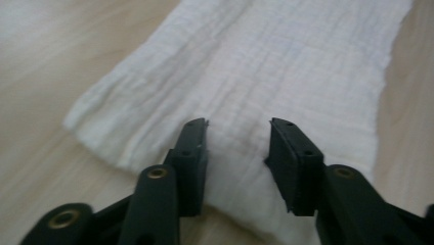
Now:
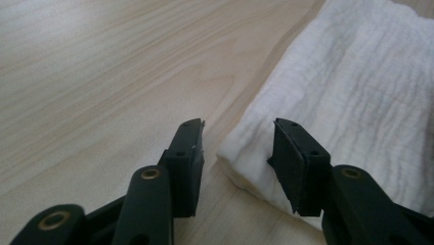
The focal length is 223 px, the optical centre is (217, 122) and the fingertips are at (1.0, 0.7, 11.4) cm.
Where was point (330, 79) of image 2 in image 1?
[228, 30]
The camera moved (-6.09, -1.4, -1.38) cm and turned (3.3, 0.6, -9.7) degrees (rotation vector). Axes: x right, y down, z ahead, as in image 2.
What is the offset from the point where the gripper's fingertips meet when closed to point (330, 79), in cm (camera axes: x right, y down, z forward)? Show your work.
In image 1: (228, 30)
Lens distortion: small
Without the rotation = (228, 30) rotated by (-3.3, -0.6, 9.7) degrees = (239, 48)
Parallax in x = 239 − 330 = -91 px
Pixels from centre = 239 − 217 = 22 px
Depth = (focal length × move right − pixels from centre × move ahead) / parallax = (223 × (-6.09) − 22 × (-1.38)) / (-91) = (-1358.07 − (-30.36)) / (-91) = -1327.71 / (-91) = 14.6 cm
Right of the camera = (x − centre x) × depth / focal length = (330 − 217) × 14.6 / 223 = 7.4 cm
Down from the camera = (y − centre y) × depth / focal length = (79 − 122) × 14.6 / 223 = -2.8 cm
Offset = (right, down, depth) − fingertips = (7.4, -2.8, 14.6) − (1.0, 0.7, 11.4) = (6.4, -3.5, 3.2) cm
Between the fingers? no
